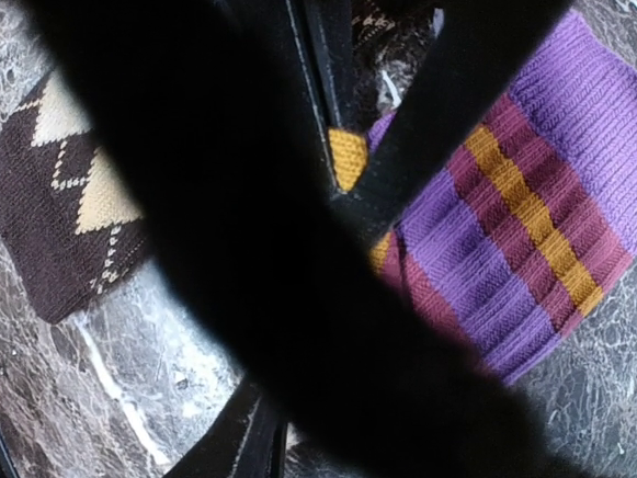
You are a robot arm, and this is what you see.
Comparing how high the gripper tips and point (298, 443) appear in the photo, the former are higher.
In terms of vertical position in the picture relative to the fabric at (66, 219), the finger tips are further down.
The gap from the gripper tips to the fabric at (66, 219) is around 8.6 centimetres.
